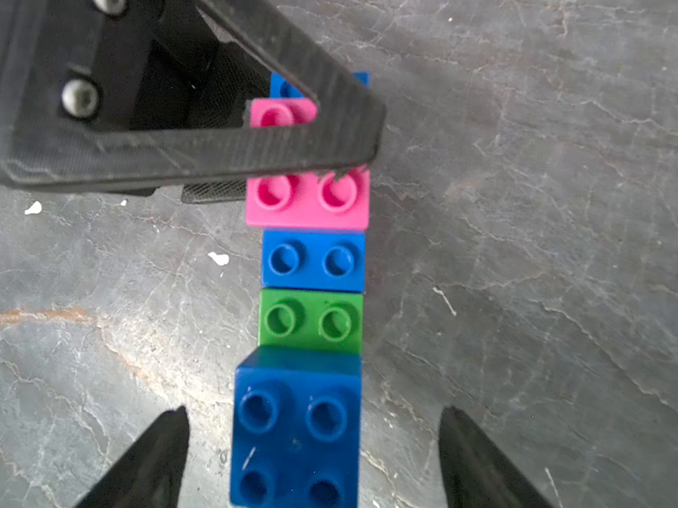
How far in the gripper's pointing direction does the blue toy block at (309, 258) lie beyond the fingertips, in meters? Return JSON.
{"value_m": 0.025}
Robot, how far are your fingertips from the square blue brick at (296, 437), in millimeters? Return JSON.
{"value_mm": 12}
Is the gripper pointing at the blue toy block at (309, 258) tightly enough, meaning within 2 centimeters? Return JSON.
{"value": false}
